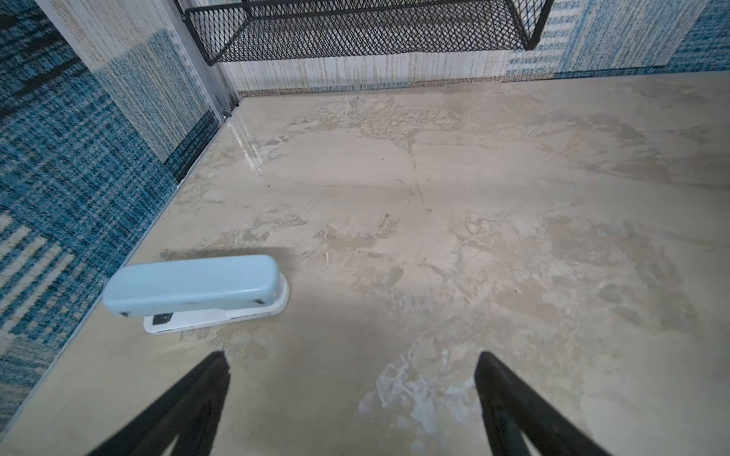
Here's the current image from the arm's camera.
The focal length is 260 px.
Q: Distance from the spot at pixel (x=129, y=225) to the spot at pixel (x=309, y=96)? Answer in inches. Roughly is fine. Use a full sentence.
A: The spot at pixel (x=129, y=225) lies at a distance from the spot at pixel (x=309, y=96) of about 11 inches.
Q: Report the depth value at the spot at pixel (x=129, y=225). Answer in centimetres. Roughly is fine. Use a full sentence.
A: The spot at pixel (x=129, y=225) is at a depth of 30 centimetres.
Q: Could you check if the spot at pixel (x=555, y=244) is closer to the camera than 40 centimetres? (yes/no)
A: yes
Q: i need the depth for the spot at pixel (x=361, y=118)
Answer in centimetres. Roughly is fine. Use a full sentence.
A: From where the picture was taken, the spot at pixel (x=361, y=118) is about 33 centimetres away.
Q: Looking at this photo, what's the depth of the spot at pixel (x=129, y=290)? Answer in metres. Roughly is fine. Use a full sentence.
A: From the lens, the spot at pixel (x=129, y=290) is about 0.16 metres away.
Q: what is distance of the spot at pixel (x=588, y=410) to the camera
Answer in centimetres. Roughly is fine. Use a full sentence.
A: The spot at pixel (x=588, y=410) appears at a camera distance of 14 centimetres.
